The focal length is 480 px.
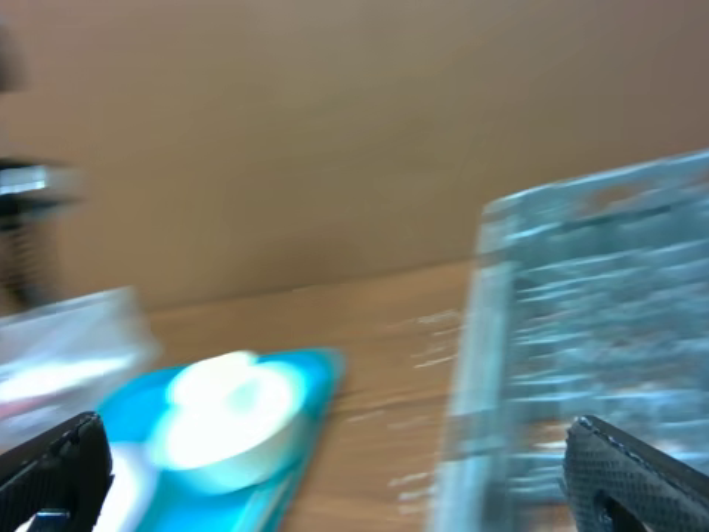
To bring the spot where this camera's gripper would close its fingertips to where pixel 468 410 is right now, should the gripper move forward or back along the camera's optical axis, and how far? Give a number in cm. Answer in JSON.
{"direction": "forward", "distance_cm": 14.1}

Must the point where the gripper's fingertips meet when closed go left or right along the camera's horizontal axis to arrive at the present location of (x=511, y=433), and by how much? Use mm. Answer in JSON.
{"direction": "right", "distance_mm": 103}

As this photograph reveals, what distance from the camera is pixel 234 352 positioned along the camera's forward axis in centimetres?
61.3

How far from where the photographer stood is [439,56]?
53.4 cm

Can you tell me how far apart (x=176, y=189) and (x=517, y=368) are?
1.858 feet

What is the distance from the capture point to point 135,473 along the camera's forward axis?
0.435m

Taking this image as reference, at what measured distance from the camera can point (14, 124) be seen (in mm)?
772

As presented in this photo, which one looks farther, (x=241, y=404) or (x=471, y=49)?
(x=471, y=49)

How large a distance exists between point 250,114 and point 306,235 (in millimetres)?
183

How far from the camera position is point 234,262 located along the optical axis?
0.757 metres

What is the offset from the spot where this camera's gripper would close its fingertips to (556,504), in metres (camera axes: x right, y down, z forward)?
(0.123, 0.106, 0.191)

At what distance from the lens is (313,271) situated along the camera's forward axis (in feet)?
2.358

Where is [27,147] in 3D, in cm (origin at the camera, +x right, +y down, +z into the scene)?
(-55.5, -20.2, 78.4)

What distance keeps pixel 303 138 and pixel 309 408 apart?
0.352m

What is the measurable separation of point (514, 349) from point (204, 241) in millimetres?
533

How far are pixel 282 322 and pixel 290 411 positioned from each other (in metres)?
0.275

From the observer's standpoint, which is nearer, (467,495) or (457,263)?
(467,495)

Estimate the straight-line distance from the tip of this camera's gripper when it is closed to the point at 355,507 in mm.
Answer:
274

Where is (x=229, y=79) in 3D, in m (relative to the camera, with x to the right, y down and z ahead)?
(-0.162, -0.243, 0.614)

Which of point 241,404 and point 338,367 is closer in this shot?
point 241,404

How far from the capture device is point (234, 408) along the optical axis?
365mm

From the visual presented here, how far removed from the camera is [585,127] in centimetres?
52.7

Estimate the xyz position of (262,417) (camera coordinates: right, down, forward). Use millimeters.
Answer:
(-72, 117, 369)

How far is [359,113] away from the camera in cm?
58.7

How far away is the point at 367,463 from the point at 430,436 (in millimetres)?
53

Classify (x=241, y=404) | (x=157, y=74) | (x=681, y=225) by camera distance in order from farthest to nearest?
(x=157, y=74) > (x=681, y=225) > (x=241, y=404)

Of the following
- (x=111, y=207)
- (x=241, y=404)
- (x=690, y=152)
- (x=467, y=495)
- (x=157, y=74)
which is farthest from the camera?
(x=111, y=207)
